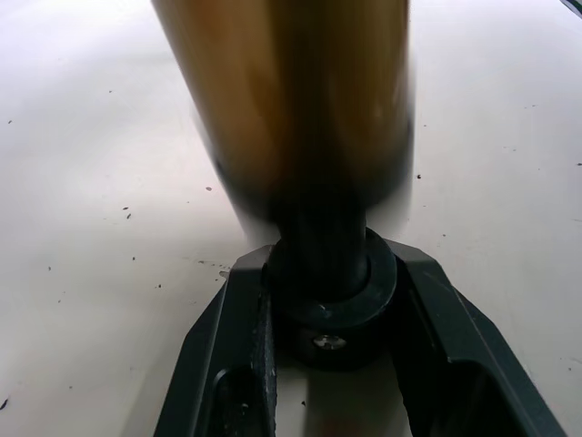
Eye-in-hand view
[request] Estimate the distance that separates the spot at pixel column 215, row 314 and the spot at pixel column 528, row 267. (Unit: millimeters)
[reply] I'd say 90 mm.
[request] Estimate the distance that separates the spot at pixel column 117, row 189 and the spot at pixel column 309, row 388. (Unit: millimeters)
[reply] I'd say 99 mm.
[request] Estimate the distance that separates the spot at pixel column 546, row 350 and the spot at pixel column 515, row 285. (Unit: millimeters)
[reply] I'd say 18 mm.
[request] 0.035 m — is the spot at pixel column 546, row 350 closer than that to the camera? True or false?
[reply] false
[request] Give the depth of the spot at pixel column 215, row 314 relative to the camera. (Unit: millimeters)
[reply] That's 67 mm.
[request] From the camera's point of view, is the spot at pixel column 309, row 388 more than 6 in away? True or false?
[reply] false
